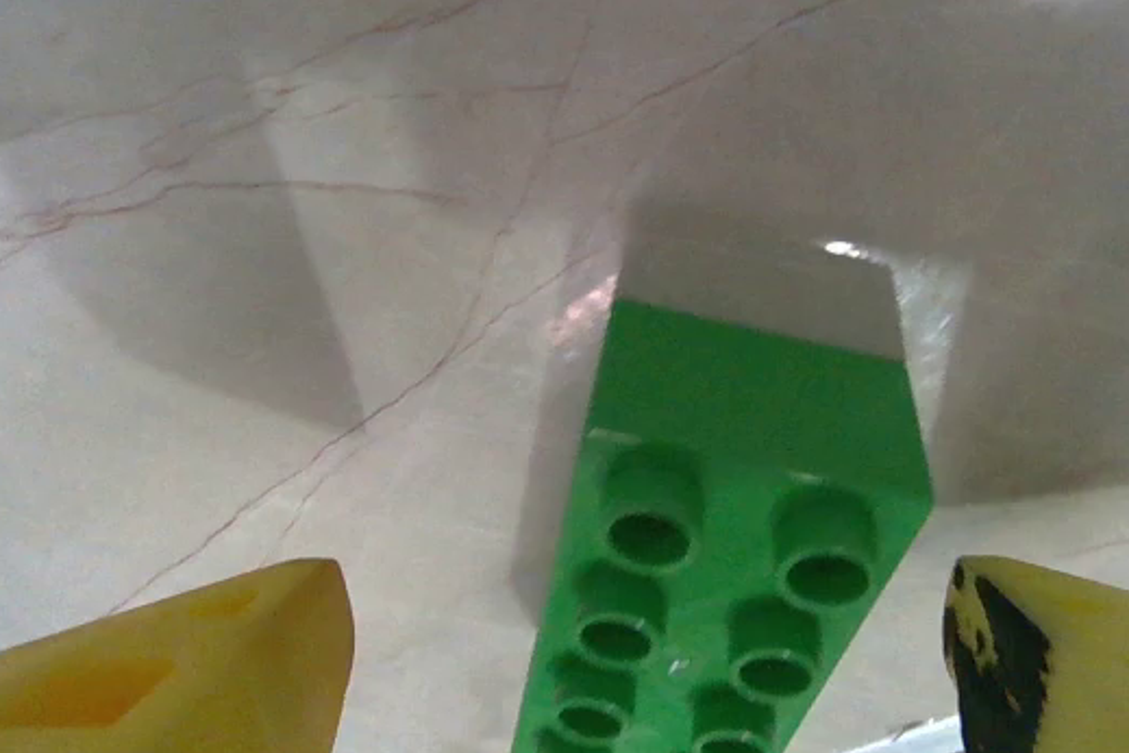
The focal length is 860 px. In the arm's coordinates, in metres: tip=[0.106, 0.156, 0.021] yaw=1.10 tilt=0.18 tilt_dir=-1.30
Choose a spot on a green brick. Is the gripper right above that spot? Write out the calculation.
Green brick: at (729, 562)
Going straight down, the gripper lands at: (645, 601)
Error right in the picture ~ 0.009 m
Error up in the picture ~ 0.013 m
Picture right, in the arm's axes = (cos(yaw), sin(yaw)) = (cos(1.10), sin(1.10)) = (0.454, 0.891)
Picture up, in the arm's axes = (-sin(yaw), cos(yaw)) = (-0.891, 0.454)
Move = error right * picture right + error up * picture up = 0.009 * (0.454, 0.891) + 0.013 * (-0.891, 0.454) = (-0.007, 0.014) m
Target = tip + move = (0.106, 0.156) + (-0.007, 0.014) = (0.099, 0.170) m
Length of the move = sqrt((-0.007)**2 + 0.014**2) = 0.016 m
Lined up (within 0.02 m)? 0.016 < 0.02, so yes
